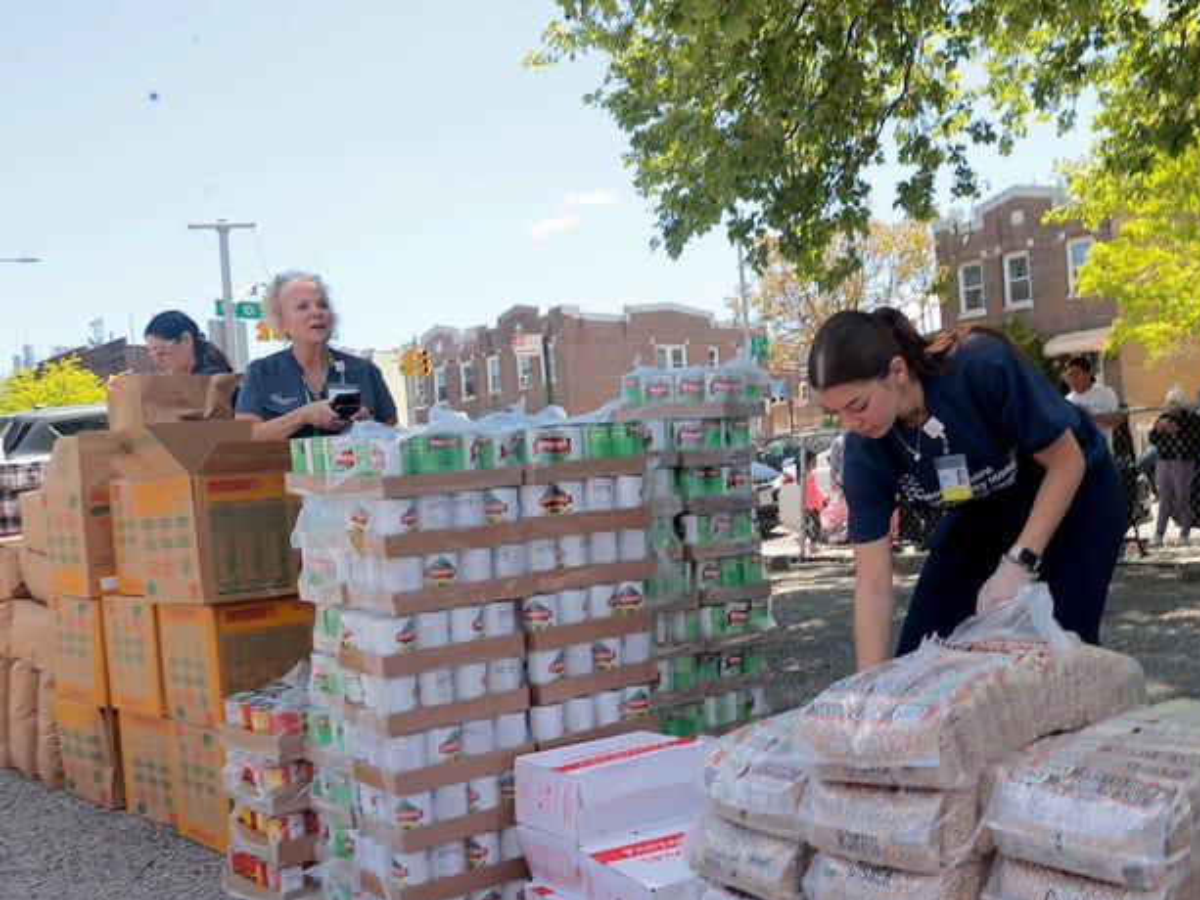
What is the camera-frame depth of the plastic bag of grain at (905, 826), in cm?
233.8
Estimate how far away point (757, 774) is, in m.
2.75
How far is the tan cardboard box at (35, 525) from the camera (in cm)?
640.6
